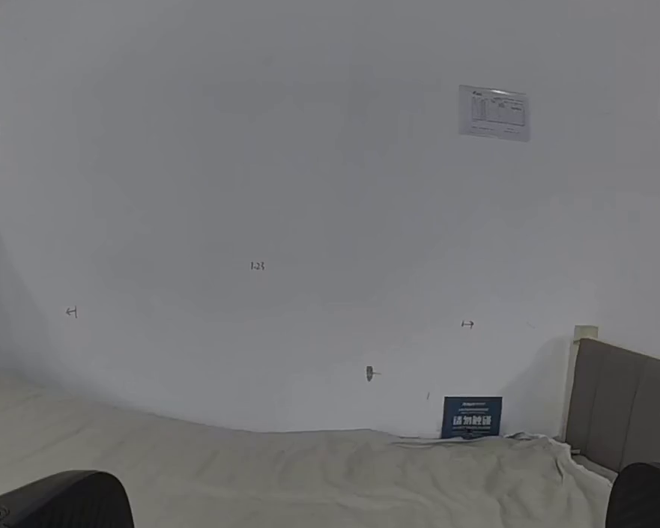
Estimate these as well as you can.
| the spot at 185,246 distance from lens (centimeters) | 123 |
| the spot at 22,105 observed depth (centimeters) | 129 |
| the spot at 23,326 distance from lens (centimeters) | 127 |
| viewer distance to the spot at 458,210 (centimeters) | 117 |
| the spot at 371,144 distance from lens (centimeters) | 120 |
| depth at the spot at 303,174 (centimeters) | 121 |
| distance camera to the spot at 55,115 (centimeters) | 127 |
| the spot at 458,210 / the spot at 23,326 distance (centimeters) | 152 |
